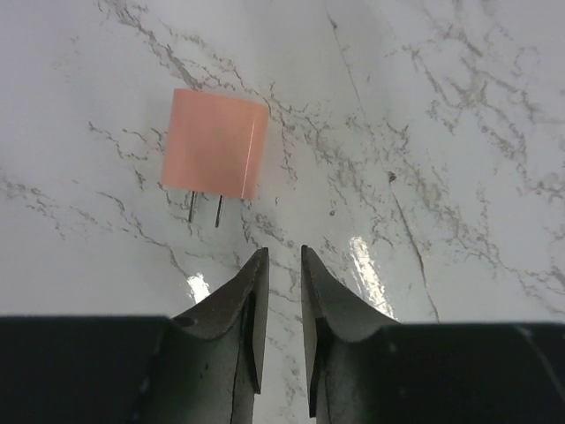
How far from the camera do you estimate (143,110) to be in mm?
169

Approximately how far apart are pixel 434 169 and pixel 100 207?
0.567ft

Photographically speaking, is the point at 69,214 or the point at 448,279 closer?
the point at 69,214

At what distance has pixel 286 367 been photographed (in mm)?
184

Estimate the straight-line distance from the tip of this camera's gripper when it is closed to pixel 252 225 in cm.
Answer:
3.4

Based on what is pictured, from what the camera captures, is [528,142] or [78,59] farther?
[528,142]

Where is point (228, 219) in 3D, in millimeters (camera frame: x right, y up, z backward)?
(-30, -3, -176)

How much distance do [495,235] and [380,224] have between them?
0.067 m

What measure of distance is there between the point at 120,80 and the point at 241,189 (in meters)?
0.083

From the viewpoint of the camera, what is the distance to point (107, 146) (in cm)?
16.8

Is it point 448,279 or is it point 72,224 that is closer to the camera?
point 72,224

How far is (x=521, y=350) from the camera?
3.2 centimetres

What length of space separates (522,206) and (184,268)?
0.611 ft

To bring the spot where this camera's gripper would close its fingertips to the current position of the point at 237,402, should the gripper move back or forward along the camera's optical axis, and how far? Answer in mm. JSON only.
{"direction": "back", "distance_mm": 80}

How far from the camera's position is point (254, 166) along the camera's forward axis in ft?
0.503

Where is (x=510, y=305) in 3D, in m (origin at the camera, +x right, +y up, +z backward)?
(0.126, -0.052, -0.194)

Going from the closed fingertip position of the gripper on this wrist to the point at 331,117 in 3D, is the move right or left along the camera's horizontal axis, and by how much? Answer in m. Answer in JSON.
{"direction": "right", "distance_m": 0.024}

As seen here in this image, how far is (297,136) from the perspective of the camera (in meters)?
0.176

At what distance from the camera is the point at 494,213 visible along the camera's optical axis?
7.44 inches

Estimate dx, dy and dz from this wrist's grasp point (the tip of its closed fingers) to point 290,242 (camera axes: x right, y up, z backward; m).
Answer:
(0.003, 0.003, -0.030)

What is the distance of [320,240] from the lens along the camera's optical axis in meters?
0.181

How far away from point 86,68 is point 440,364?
0.193 m

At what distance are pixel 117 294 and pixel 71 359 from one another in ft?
0.520

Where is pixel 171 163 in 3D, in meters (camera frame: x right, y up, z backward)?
(-0.049, 0.021, -0.146)

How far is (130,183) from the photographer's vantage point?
0.170 metres
